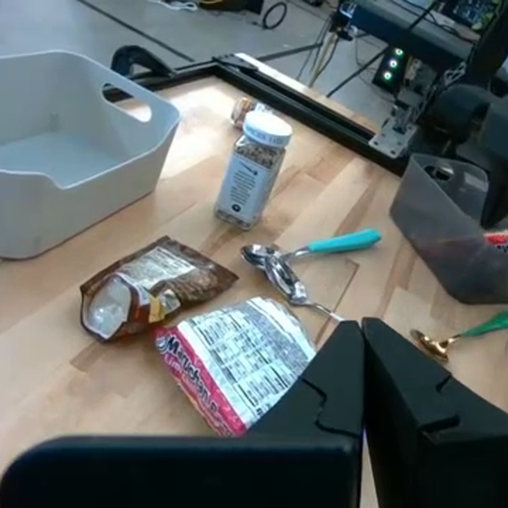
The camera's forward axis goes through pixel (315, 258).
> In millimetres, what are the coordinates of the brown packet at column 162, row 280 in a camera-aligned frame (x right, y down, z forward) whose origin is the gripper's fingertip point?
-127, -2, 239
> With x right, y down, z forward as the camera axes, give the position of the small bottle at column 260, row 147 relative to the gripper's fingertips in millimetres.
-60, -119, 300
